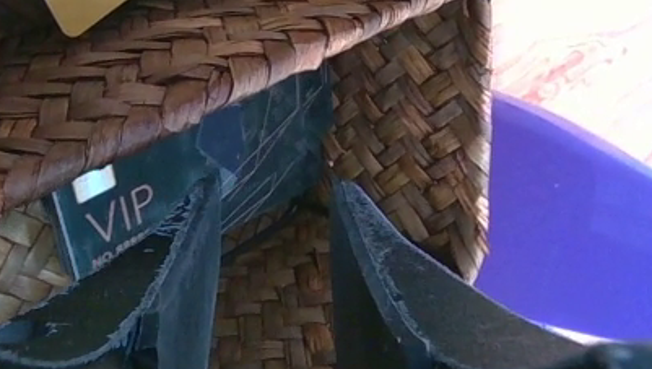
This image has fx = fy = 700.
<question>distance from camera to the spot at pixel (88, 15) (centimetres)?</question>
<answer>I'd say 15.1 centimeters.</answer>
<question>Could you figure out which of the spot at pixel (195, 329) and the spot at pixel (243, 166) is farther away?</question>
<answer>The spot at pixel (243, 166) is more distant.</answer>
<question>Work out how far the spot at pixel (394, 129) is from the camera's viewpoint. (Unit: centimetres)</question>
<answer>Its depth is about 22.4 centimeters.</answer>
